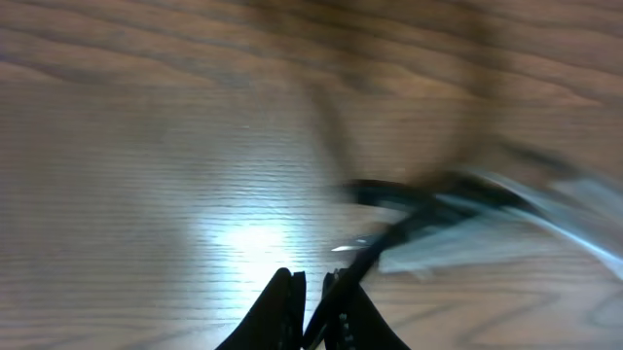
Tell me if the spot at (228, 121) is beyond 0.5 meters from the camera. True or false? false
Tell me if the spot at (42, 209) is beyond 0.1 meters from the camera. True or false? true
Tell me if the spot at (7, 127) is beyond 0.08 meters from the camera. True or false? true
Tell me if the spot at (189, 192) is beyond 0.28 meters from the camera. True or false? false
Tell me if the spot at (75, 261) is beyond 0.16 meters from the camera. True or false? true
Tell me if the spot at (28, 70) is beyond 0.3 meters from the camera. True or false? false
